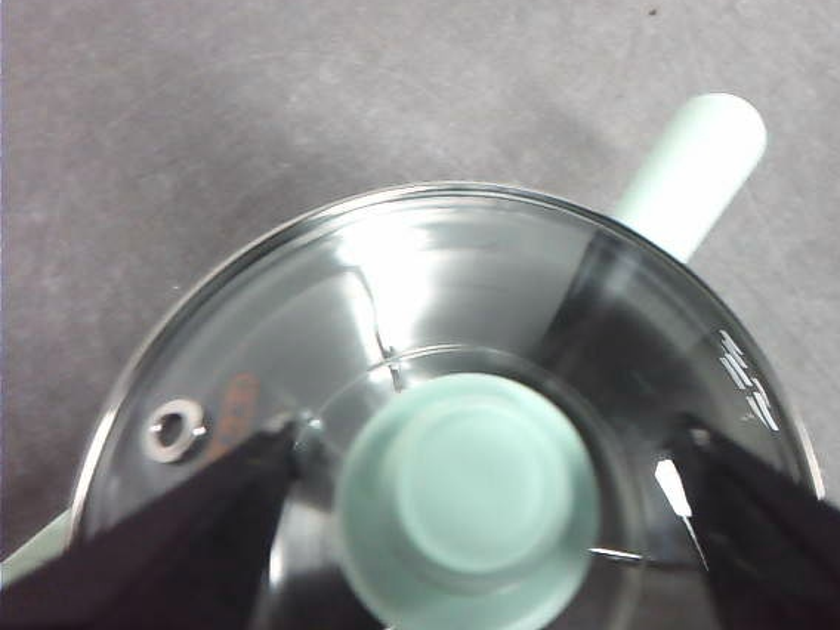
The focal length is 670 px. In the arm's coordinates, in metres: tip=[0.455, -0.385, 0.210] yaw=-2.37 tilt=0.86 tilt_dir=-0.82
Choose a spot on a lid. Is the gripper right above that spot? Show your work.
Lid: pixel (346, 323)
Where the gripper would land: (489, 437)
Error right in the image ~ -0.034 m
Error up in the image ~ 0.034 m
Image right, in the arm's axes = (cos(yaw), sin(yaw)) = (cos(-2.37), sin(-2.37)) = (-0.717, -0.697)
Image up, in the arm's axes = (-sin(yaw), cos(yaw)) = (0.697, -0.717)
Move = error right * image right + error up * image up = -0.034 * (-0.717, -0.697) + 0.034 * (0.697, -0.717) = (0.048, -0.001) m
New position = tip + move = (0.455, -0.385) + (0.048, -0.001) = (0.503, -0.386) m
Length of the move = sqrt(0.048**2 + (-0.001)**2) = 0.048 m
Lined up (within 0.02 m)? 0.048 >= 0.02, so no
